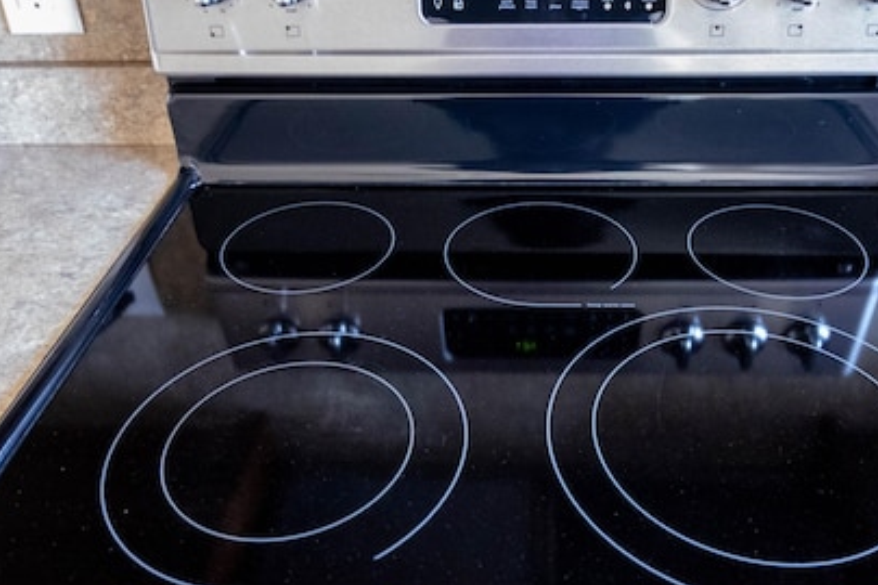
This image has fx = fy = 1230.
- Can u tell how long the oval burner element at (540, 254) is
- around 17.0 cm
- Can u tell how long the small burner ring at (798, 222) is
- around 16.3 cm
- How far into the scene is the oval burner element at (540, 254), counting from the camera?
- around 107.0 cm
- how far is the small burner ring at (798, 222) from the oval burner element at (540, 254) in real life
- around 24.1 cm
